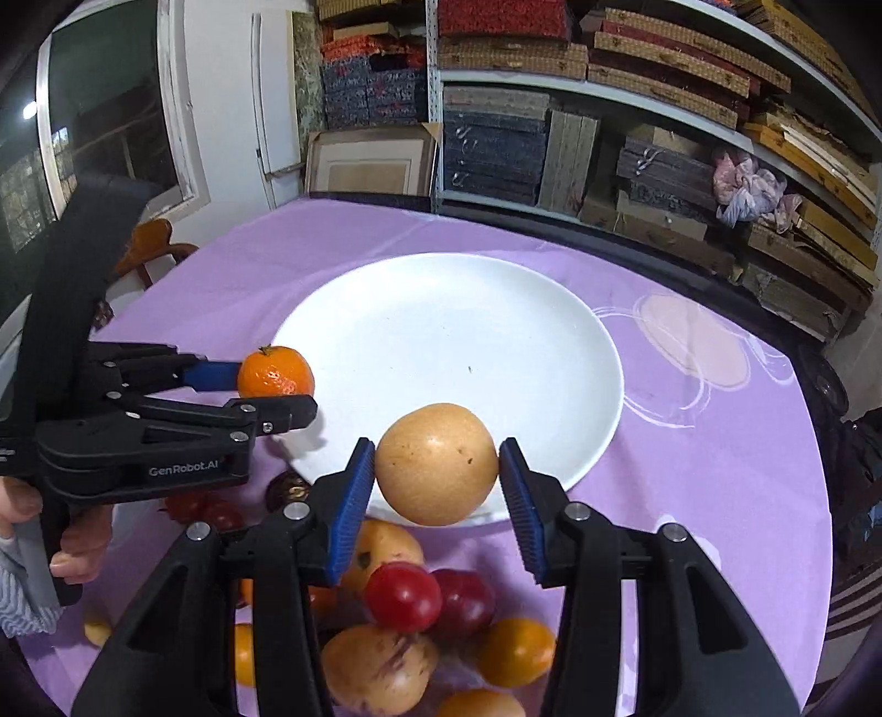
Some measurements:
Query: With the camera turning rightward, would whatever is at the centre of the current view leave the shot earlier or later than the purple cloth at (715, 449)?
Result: earlier
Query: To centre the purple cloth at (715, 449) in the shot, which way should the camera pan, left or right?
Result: right
